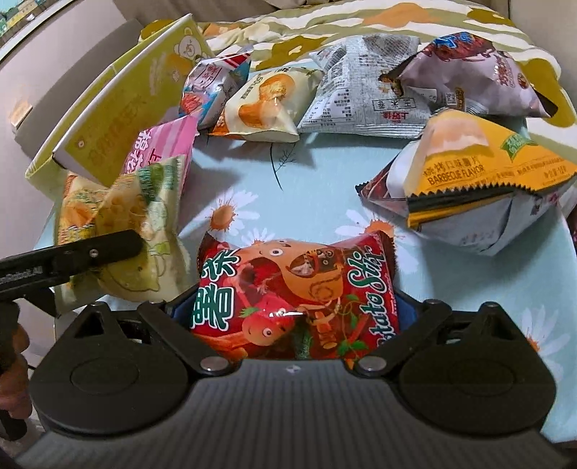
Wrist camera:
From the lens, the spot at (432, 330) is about 68 millimeters away.
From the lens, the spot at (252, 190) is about 233 millimeters away.
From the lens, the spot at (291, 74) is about 225 millimeters away.
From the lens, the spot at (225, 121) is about 239 millimeters away.
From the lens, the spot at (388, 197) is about 151 millimeters away.
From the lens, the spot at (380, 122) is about 192 millimeters away.
